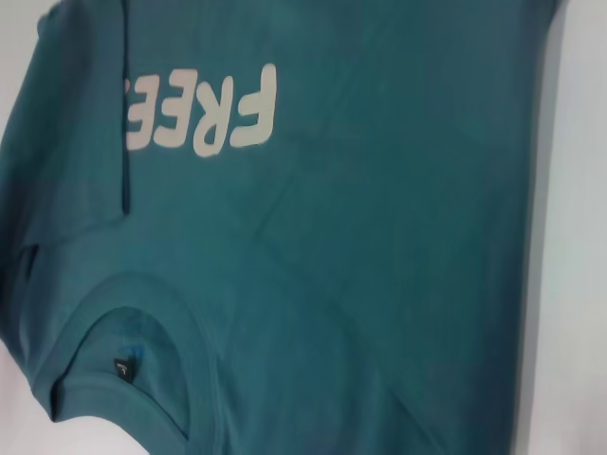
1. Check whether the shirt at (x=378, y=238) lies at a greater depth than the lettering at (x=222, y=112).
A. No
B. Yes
A
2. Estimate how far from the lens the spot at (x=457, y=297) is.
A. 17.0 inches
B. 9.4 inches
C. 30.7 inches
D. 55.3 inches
B
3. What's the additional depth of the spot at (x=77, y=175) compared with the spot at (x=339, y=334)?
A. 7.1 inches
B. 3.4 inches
A
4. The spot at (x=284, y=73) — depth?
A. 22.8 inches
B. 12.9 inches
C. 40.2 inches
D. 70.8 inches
B
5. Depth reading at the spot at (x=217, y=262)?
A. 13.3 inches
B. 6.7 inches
A
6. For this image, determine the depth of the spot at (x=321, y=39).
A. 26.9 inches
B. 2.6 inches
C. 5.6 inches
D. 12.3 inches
D
